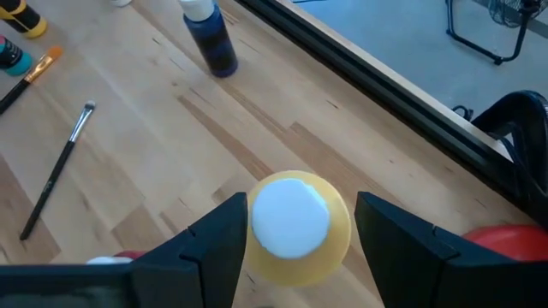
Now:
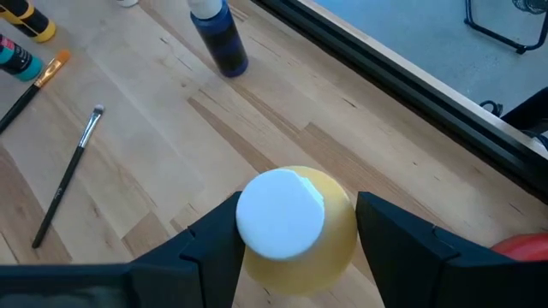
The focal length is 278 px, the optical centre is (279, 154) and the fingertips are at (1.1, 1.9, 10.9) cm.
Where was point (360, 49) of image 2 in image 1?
[344, 55]
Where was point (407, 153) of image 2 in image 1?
[384, 152]
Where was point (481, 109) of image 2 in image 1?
[452, 114]
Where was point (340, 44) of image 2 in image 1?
[326, 50]
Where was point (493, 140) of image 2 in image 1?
[463, 142]
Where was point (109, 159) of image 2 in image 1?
[99, 154]
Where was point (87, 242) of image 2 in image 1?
[77, 234]
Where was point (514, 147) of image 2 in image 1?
[481, 148]
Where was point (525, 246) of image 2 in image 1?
[486, 237]
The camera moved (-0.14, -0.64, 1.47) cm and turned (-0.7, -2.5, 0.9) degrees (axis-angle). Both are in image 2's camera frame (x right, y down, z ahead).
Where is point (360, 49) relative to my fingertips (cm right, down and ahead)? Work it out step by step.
In image 1: (344, 55)
Lens distortion: small
Without the rotation = (344, 55) rotated by (0.7, 2.5, -0.9) degrees = (356, 49)
Shift in x = 356 − 360 = -4 px, too small to triangulate
Depth ≈ 27.5 cm
Right of the camera = (x − centre x) × depth / focal length = (360 − 279) × 27.5 / 278 = 8.0 cm
Down from the camera = (y − centre y) × depth / focal length = (49 − 154) × 27.5 / 278 = -10.4 cm
Offset = (right, down, depth) − fingertips = (8.0, -10.4, 27.5) − (1.1, 1.9, 10.9) = (6.9, -12.3, 16.6) cm
Is that point where the fingertips would close? no
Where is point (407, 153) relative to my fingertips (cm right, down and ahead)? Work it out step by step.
In image 1: (384, 152)
Lens distortion: small
Without the rotation = (384, 152) rotated by (0.7, 2.5, -0.9) degrees = (398, 147)
Shift in x = 398 − 407 = -9 px, too small to triangulate
Depth ≈ 25.4 cm
Right of the camera = (x − centre x) × depth / focal length = (407 − 279) × 25.4 / 278 = 11.7 cm
Down from the camera = (y − centre y) × depth / focal length = (153 − 154) × 25.4 / 278 = -0.1 cm
Offset = (right, down, depth) − fingertips = (11.7, -0.1, 25.4) − (1.1, 1.9, 10.9) = (10.6, -2.0, 14.5) cm
Is that point where the fingertips would close? no
